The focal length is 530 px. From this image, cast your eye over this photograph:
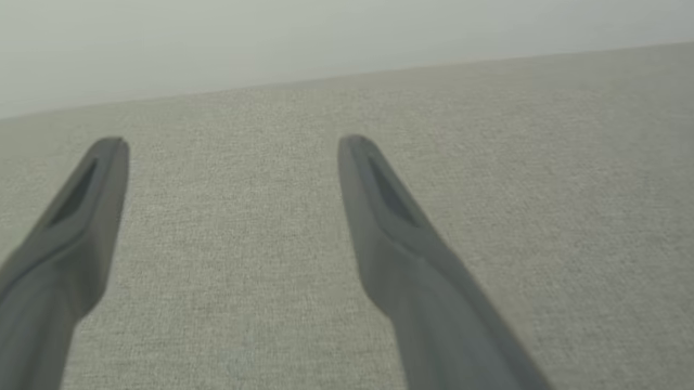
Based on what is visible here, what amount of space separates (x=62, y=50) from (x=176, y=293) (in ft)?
1.68

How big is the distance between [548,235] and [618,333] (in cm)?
6.0

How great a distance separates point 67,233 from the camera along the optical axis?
0.253 ft

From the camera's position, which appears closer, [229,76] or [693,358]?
[693,358]

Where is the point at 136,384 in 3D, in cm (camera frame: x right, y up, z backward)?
(-9.4, -8.5, -23.7)

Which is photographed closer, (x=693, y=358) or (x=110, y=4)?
(x=693, y=358)

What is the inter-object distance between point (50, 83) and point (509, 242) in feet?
2.06

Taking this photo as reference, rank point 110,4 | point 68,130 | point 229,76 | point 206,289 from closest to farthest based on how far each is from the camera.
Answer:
point 206,289 < point 68,130 < point 110,4 < point 229,76

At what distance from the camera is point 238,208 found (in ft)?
1.07

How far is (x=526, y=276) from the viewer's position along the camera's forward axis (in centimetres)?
27.9

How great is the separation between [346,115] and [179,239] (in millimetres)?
175

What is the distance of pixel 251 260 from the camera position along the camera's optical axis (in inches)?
11.48

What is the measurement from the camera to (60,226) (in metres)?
0.08

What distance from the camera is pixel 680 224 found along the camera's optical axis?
11.92 inches

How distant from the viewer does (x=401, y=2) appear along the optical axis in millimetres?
649

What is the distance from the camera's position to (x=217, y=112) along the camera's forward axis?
1.462 feet

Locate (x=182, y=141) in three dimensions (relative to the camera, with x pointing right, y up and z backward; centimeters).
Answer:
(-12.8, 4.1, -40.3)

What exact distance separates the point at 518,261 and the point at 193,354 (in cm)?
16.4

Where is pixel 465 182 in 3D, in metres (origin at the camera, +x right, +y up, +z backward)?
(0.071, 0.009, -0.338)

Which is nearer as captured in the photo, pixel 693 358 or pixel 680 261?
pixel 693 358

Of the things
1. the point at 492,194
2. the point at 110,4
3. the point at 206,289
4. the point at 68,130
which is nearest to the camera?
the point at 206,289

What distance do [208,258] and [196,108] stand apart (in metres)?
0.20

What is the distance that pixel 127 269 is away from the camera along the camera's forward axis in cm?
28.9
